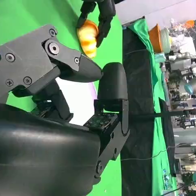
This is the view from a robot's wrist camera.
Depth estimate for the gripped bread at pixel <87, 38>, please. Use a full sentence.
The picture puts the gripped bread at pixel <87, 38> at a depth of 16.2in.

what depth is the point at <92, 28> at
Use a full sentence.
The point at <92, 28> has a depth from the camera of 16.3in.

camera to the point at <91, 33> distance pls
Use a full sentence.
The camera sees the point at <91, 33> at a depth of 16.3in.

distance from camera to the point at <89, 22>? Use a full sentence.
In camera coordinates, the point at <89, 22> has a depth of 16.3in.

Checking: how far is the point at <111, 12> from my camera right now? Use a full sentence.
The camera's distance to the point at <111, 12> comes out to 14.7in.

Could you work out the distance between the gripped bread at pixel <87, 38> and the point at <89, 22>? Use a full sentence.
The straight-line distance between the gripped bread at pixel <87, 38> and the point at <89, 22> is 1.7in.

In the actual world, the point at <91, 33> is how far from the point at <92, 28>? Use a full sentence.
The point at <92, 28> lies at a distance from the point at <91, 33> of about 0.5in.

